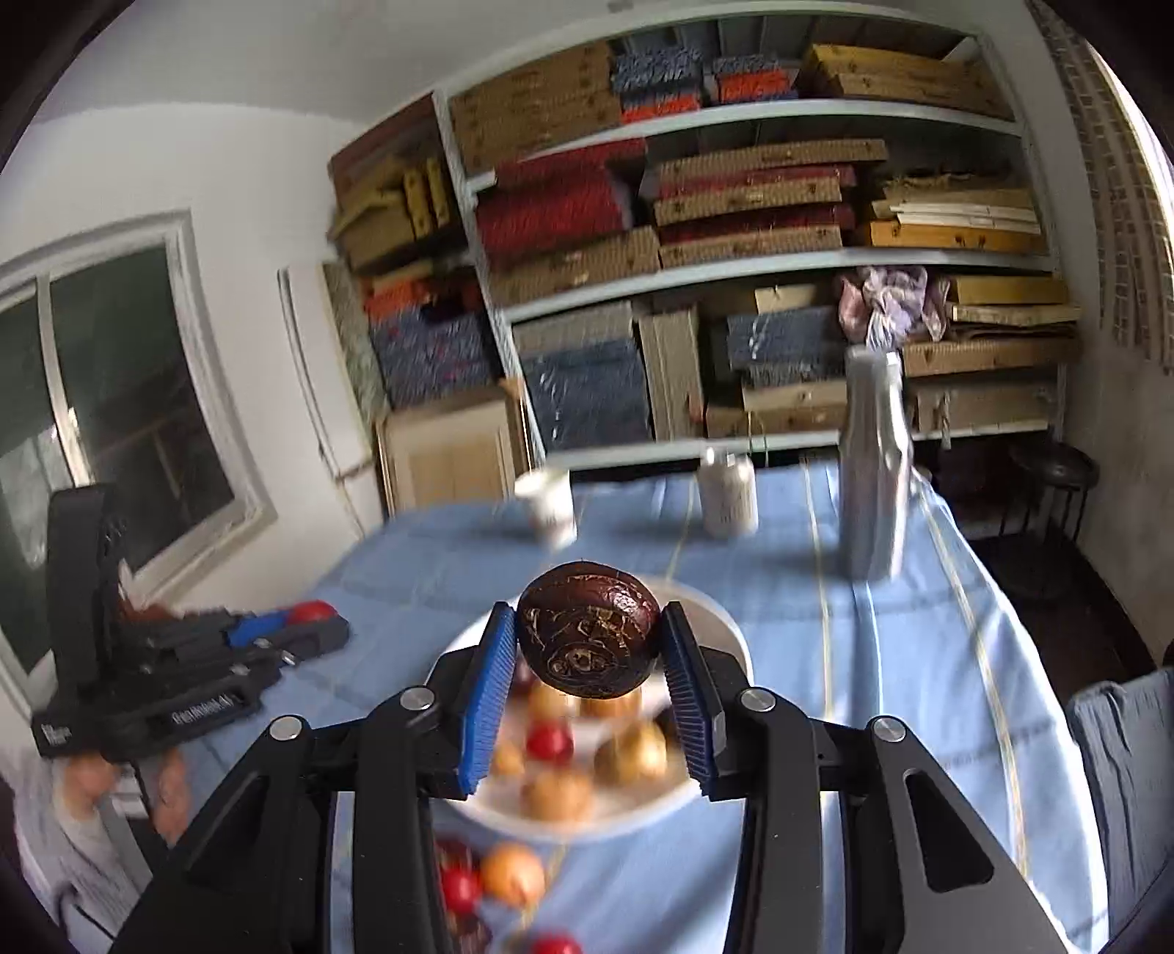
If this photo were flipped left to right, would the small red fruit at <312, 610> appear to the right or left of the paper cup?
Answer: Right.
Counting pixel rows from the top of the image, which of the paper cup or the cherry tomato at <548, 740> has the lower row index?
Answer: The paper cup.
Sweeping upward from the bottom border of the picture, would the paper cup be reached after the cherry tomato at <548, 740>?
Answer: Yes.
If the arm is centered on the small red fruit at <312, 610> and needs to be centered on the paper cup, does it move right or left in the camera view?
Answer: Right.
